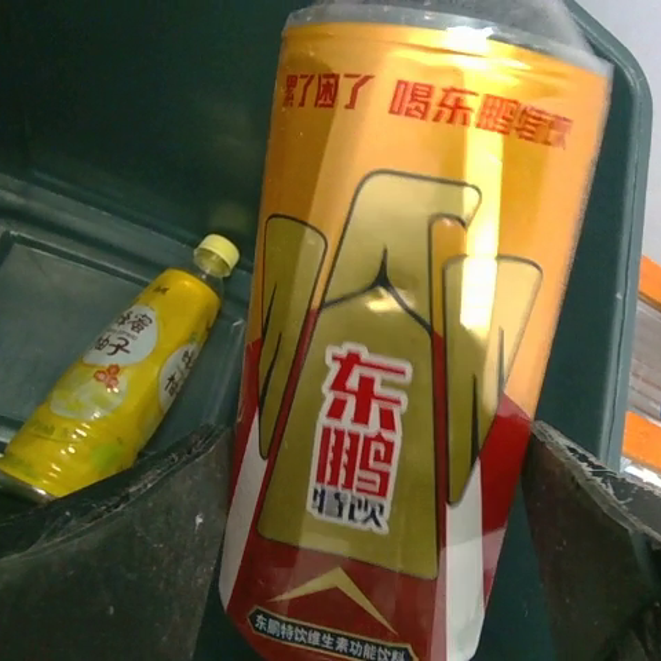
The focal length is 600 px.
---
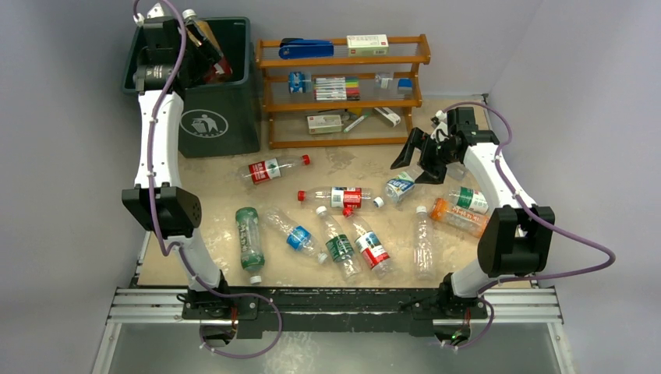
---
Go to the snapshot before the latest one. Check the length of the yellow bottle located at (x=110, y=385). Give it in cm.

21.5 cm

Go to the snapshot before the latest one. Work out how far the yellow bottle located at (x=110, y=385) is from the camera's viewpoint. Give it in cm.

37.7 cm

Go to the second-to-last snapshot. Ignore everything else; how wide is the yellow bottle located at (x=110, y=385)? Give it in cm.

6.5 cm

